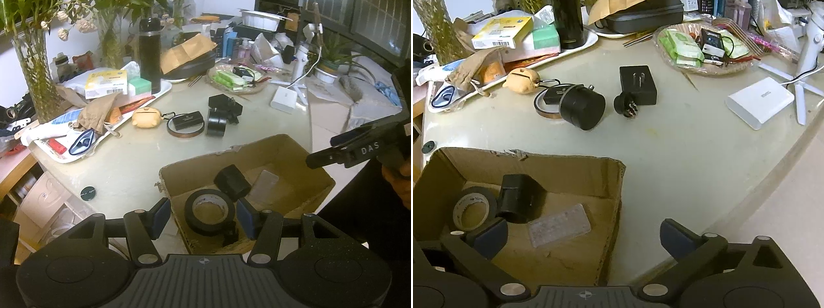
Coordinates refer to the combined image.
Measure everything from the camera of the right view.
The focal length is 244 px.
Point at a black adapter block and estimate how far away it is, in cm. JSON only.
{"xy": [520, 197], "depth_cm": 26.0}
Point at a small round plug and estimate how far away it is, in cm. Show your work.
Location: (625, 106)
Edges: (620, 93), (629, 117)
Size in pixels = sqrt((629 - 620)**2 + (117 - 93)**2) = 26 px
Physical size ~ 3.9 cm
Depth = focal length * physical size / size in pixels = 244 * 3.9 / 26 = 36.6 cm
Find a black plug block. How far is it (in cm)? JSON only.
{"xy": [638, 84], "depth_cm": 37.3}
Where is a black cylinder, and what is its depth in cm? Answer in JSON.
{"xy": [583, 110], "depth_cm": 32.8}
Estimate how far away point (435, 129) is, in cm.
42.8
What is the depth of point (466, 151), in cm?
26.3
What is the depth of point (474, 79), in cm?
43.3
